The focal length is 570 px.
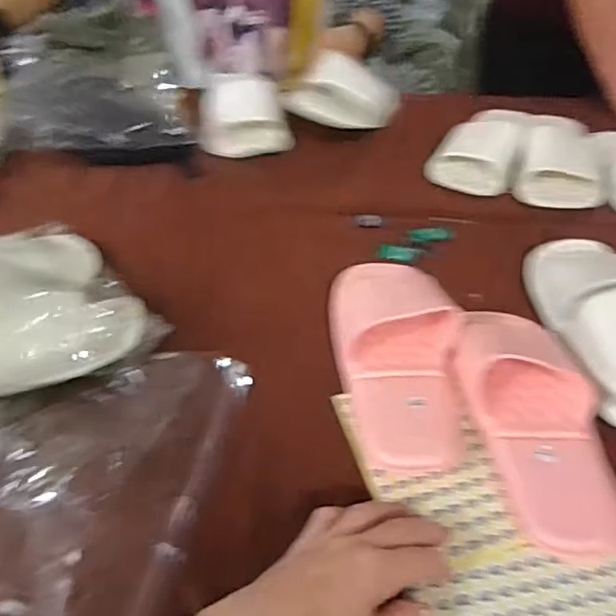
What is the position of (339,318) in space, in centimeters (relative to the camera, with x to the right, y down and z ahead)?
(2.9, 1.0, 53.1)

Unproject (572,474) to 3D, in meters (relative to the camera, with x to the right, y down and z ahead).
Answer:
(0.201, 0.126, 0.436)

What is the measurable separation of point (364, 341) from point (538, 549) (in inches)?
8.10

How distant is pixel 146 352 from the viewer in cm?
50.4

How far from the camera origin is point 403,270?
0.549 m

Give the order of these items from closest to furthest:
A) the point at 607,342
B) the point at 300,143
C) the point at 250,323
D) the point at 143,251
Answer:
the point at 607,342 → the point at 250,323 → the point at 143,251 → the point at 300,143

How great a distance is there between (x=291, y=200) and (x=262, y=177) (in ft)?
0.213

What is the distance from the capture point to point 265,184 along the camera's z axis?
73.1cm

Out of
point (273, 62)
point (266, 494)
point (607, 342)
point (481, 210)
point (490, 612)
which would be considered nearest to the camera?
point (490, 612)

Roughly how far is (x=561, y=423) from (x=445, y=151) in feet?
1.407

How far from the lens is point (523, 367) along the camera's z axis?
48.6 centimetres

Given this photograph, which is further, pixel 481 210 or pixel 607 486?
pixel 481 210

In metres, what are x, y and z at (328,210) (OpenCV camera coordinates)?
(0.025, -0.118, 0.692)

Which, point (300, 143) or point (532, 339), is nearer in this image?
point (532, 339)

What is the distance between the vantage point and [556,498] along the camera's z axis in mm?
433

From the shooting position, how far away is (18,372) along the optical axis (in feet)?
1.462

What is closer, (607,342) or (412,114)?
(607,342)

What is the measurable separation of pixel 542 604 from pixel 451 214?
0.455 m

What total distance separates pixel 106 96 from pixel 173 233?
0.248 m

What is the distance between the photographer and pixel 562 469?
1.439 feet

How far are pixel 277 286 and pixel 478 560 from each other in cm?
32.8

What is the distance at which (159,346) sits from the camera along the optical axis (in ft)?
1.680

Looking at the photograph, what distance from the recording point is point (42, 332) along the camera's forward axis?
1.531ft
